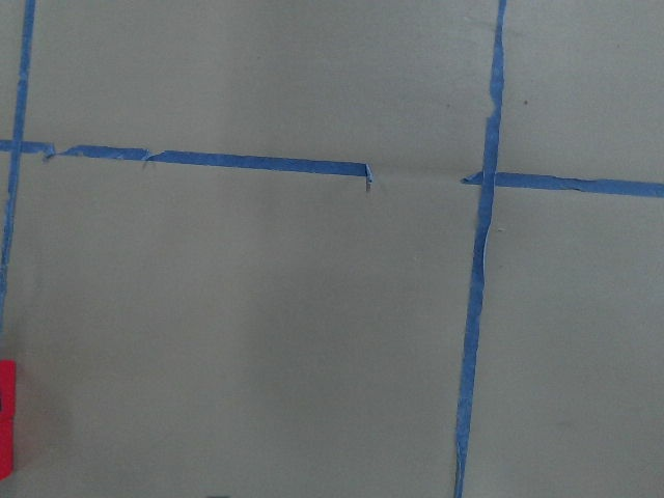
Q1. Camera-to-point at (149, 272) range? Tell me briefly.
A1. 0.393 m or so.

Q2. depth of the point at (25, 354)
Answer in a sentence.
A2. I'd say 0.409 m.

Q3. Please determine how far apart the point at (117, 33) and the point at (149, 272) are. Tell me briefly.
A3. Just about 0.203 m.

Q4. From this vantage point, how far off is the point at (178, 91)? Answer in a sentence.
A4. The point at (178, 91) sits about 0.393 m away.

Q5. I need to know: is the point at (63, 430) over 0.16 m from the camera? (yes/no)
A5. Yes.

